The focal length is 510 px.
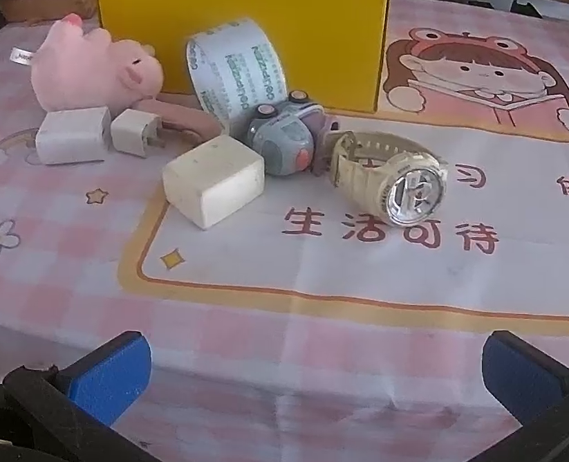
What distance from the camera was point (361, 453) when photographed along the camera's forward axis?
0.246 m

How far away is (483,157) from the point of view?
0.368 m

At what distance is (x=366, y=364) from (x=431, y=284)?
66 millimetres

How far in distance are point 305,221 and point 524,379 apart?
0.717 ft

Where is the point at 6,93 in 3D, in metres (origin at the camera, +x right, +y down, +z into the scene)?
(-0.278, -0.134, 0.448)

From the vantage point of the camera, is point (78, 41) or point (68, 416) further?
point (78, 41)

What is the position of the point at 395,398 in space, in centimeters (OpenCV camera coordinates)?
(5.1, 7.9, 23.1)

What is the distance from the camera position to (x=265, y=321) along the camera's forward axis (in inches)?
10.34

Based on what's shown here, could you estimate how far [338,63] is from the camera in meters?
0.381

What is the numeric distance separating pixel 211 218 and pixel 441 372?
0.159 metres

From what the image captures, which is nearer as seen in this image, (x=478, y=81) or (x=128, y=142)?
(x=128, y=142)

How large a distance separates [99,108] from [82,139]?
0.034 m

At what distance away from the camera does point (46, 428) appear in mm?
66

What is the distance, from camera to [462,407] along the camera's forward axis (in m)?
0.226

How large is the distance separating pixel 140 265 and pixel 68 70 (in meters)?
0.170

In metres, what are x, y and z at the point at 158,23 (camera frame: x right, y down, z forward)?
(-0.102, -0.164, 0.381)

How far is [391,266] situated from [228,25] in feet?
0.640

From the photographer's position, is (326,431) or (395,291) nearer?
(326,431)

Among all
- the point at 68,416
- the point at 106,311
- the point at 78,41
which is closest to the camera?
the point at 68,416

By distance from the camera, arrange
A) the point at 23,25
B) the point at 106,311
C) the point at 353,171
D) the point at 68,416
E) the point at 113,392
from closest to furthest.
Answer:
the point at 68,416, the point at 113,392, the point at 106,311, the point at 353,171, the point at 23,25

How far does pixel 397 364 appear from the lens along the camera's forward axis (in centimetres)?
24.3

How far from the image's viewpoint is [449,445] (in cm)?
23.5

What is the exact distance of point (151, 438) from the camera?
27.3 centimetres
